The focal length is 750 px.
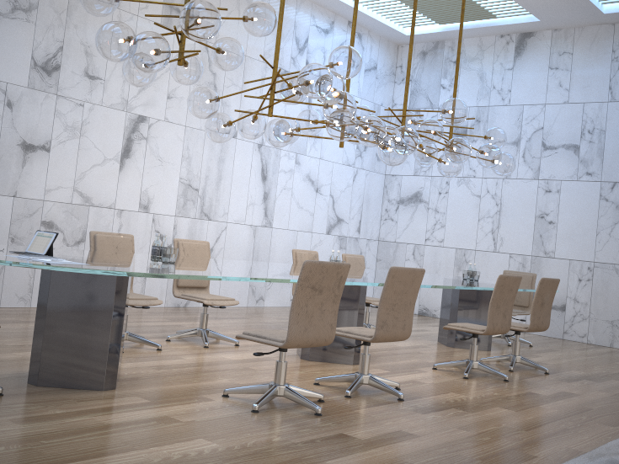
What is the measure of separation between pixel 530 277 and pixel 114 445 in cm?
791

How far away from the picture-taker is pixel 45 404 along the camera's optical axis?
14.4 feet

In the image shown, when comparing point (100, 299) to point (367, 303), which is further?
point (367, 303)

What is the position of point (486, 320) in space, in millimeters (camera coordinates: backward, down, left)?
(-9242, 1083, -2171)

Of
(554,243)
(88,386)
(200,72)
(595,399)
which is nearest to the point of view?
(88,386)

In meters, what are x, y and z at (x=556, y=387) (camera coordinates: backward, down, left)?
(-7.03, 1.45, -2.29)

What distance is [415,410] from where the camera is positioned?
5.36 meters

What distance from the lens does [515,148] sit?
12.5 metres

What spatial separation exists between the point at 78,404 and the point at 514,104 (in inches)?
392

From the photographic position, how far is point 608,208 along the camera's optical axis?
11481mm

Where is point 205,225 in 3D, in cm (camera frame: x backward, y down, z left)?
(-1067, -10, 149)

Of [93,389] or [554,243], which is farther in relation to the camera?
[554,243]

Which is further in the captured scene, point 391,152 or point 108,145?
point 108,145

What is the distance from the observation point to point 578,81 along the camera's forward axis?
469 inches

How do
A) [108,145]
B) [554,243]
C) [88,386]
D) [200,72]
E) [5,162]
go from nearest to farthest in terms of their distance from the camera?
[88,386] → [200,72] → [5,162] → [108,145] → [554,243]

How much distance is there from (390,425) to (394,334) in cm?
100

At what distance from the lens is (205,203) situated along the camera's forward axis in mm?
10648

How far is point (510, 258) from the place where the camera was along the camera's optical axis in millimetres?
12421

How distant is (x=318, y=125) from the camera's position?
768 cm

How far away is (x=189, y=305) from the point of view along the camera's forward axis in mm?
10549

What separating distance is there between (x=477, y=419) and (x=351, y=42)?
379 cm

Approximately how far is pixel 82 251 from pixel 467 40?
929cm

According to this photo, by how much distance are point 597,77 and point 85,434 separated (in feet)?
33.7
